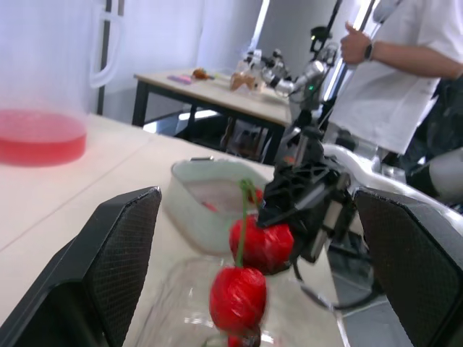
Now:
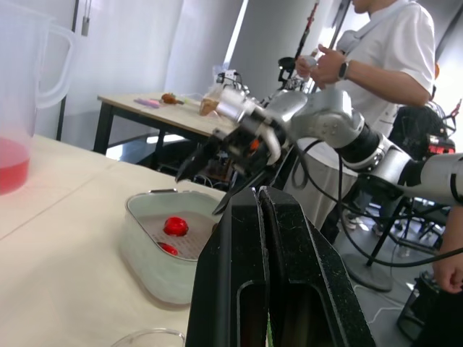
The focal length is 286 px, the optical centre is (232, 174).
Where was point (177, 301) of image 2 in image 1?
[217, 249]
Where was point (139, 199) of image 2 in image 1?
[182, 166]
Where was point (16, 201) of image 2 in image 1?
[79, 168]
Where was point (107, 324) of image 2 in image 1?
[162, 264]
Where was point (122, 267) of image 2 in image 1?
[170, 222]
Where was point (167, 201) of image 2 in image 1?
[205, 168]
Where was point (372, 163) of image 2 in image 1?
moved
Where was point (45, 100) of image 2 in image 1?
[97, 80]
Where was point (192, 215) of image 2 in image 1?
[226, 180]
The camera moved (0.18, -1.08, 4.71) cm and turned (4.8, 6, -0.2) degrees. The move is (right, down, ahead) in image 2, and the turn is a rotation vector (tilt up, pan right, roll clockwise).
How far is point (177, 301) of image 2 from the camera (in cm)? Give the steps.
Same point in image 1: (217, 249)
Lens distortion: small
Without the rotation = (217, 249) rotated by (-4.8, -6, 0.2) degrees = (186, 276)
Shift in y = 276 − 301 = -25 px
Pixels from centre = 276 − 174 = 102 px
Depth = (focal length × move down − pixels from centre × move ahead) ÷ shift = (286 × (-1.08) − 102 × 4.71) ÷ (-25) = (-308.88 − 480.42) ÷ (-25) = -789.3 ÷ (-25) = 31.6 cm
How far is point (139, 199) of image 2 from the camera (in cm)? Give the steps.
Same point in image 1: (182, 166)
Lens distortion: small
Without the rotation = (182, 166) rotated by (-4.8, -6, 0.2) degrees = (150, 190)
Shift in x = 150 − 139 = 11 px
Pixels from centre = 150 − 232 = -82 px
Depth = (focal length × move right − pixels from centre × move ahead) ÷ shift = (286 × 0.18 − (-82) × 4.71) ÷ 11 = (51.48 − (-386.22)) ÷ 11 = 437.7 ÷ 11 = 39.8 cm
